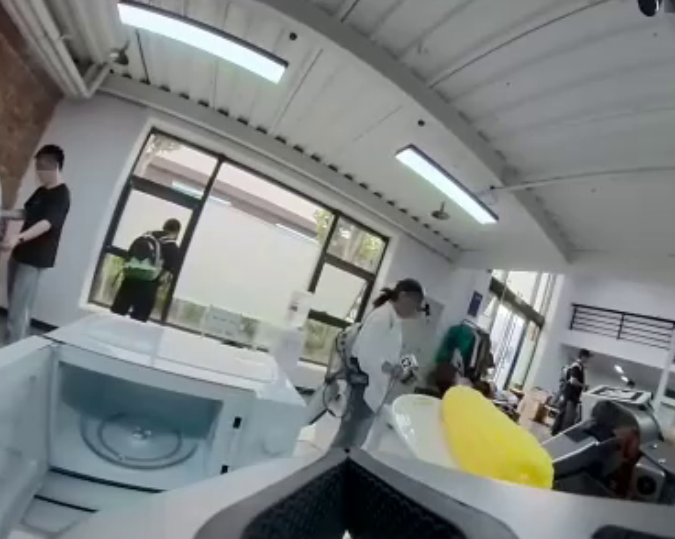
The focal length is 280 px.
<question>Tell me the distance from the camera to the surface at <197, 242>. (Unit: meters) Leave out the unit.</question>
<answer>3.30</answer>
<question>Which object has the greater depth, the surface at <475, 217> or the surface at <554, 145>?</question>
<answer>surface at <475, 217></answer>
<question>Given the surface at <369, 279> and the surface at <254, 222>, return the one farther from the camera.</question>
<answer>surface at <369, 279></answer>
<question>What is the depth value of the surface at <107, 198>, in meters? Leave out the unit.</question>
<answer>2.58</answer>
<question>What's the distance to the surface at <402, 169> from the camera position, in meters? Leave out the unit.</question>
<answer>3.02</answer>
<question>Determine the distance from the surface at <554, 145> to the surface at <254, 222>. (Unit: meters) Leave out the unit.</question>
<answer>3.32</answer>
